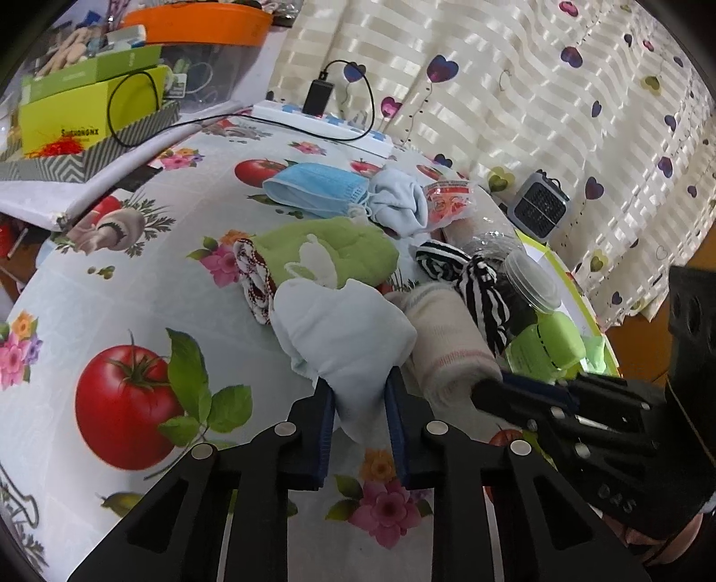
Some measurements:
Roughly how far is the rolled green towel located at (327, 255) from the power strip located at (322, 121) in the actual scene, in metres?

Best guess: 0.356 metres.

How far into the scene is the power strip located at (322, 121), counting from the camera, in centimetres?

It's roughly 38.7 centimetres from the lens.

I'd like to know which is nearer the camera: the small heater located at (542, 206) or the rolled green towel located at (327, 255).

I'd say the rolled green towel.

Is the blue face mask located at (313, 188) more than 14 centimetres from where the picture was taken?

Yes

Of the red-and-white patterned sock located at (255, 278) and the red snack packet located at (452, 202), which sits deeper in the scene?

The red snack packet sits farther back.

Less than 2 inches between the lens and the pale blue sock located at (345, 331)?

No

